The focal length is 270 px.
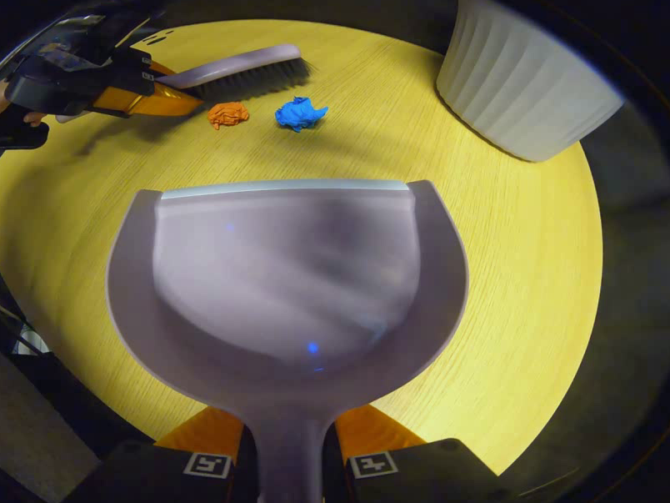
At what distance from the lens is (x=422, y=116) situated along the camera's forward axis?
0.247 meters

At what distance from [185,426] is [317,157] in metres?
0.232

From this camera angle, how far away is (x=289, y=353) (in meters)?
0.146

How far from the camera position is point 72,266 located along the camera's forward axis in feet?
0.542

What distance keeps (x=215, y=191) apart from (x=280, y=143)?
0.093 m

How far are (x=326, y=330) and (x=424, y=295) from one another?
2.61 inches

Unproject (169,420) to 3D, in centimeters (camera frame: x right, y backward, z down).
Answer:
(-12.7, -14.2, 15.4)

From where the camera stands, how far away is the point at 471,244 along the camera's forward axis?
21.0 cm

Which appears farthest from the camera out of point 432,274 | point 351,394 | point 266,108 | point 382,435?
point 266,108

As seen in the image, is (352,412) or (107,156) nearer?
(352,412)

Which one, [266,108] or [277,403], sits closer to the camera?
[277,403]

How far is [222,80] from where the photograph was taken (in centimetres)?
21.2

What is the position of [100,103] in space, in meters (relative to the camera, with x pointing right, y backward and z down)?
(-0.189, -0.126, -0.157)

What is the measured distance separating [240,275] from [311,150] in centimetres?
13.9

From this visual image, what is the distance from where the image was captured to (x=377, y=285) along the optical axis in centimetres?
16.8

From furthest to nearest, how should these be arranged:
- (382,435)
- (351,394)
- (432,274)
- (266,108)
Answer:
(266,108) > (432,274) > (351,394) > (382,435)

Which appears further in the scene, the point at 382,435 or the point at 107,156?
the point at 107,156

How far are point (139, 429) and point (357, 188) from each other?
28.9cm

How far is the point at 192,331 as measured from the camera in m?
0.136

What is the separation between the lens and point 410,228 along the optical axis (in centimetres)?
18.0

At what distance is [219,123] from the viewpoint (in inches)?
8.46

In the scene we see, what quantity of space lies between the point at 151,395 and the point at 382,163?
299 mm

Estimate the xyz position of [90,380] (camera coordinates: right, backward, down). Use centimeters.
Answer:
(-22.0, -13.7, 13.3)
